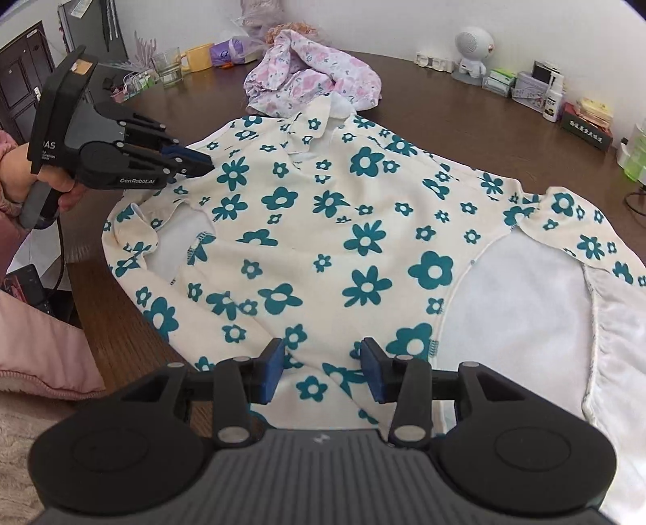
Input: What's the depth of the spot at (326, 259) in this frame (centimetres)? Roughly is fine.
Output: 20 centimeters.
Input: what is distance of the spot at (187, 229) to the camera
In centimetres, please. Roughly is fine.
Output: 24 centimeters.
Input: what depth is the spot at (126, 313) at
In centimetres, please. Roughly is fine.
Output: 20 centimeters.
